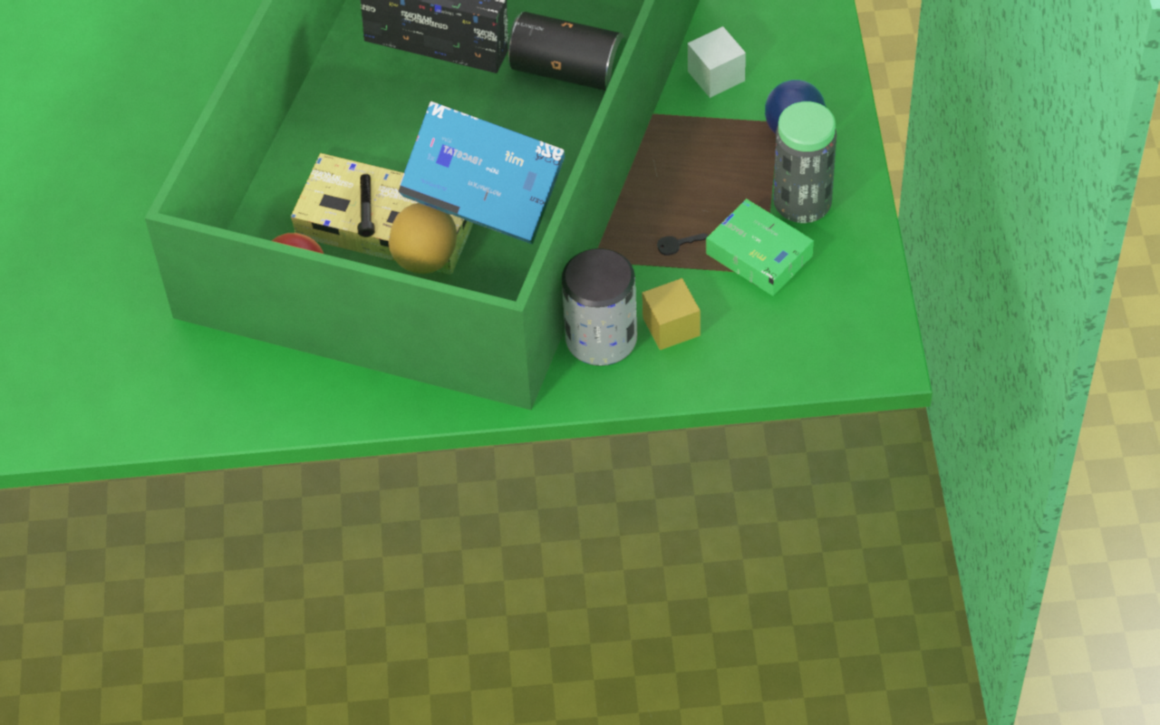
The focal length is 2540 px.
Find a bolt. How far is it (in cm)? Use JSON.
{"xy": [365, 200], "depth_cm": 268.6}
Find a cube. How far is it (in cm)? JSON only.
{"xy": [716, 62], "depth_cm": 279.6}
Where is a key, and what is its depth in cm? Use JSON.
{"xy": [675, 244], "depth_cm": 270.4}
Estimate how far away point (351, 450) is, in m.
2.590
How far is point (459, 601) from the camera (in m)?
3.411
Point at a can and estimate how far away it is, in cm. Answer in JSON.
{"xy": [599, 306], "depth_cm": 253.5}
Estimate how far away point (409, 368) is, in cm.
260.5
